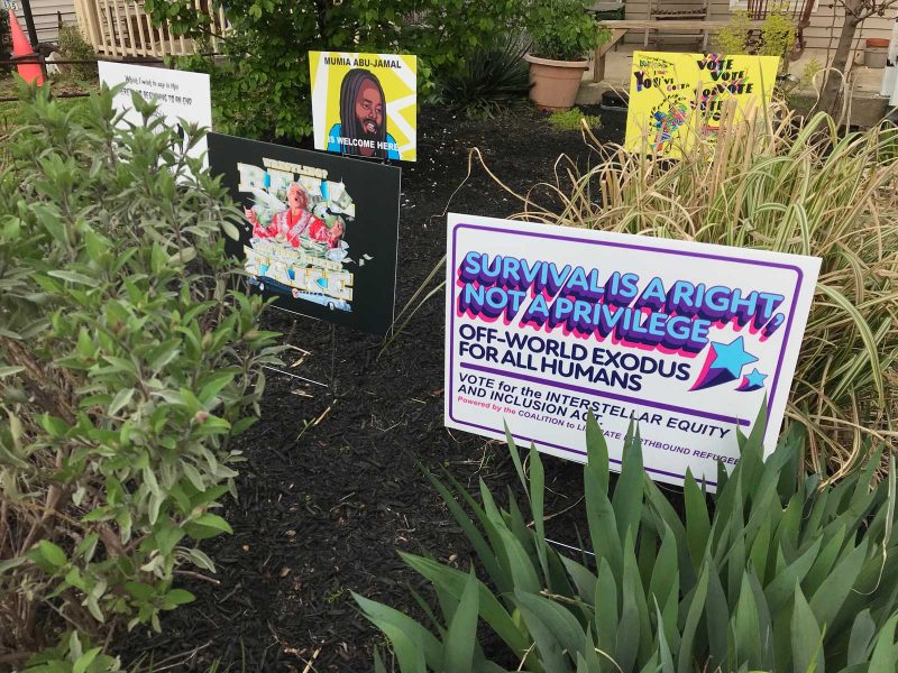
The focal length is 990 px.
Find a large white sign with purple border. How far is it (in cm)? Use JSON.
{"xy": [621, 339], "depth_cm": 193.3}
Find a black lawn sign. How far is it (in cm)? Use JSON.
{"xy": [314, 230], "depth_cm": 232.3}
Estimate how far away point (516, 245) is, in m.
1.957
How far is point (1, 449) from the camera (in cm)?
154.3
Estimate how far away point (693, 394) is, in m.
1.922
